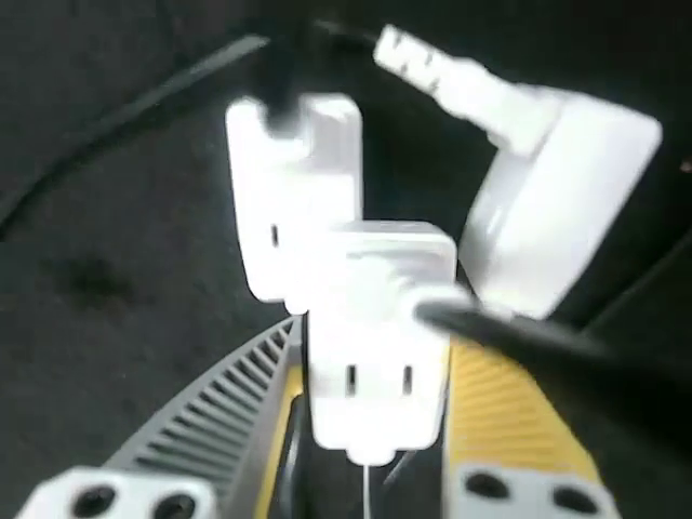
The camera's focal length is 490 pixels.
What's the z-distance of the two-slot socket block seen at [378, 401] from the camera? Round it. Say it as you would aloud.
eleven centimetres

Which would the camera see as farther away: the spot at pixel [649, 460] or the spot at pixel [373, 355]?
the spot at pixel [649, 460]

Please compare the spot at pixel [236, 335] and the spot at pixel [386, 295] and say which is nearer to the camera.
the spot at pixel [386, 295]

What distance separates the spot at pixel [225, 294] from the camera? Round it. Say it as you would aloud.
fifteen centimetres

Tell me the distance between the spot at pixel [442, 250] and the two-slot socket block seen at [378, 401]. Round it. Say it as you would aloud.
four centimetres

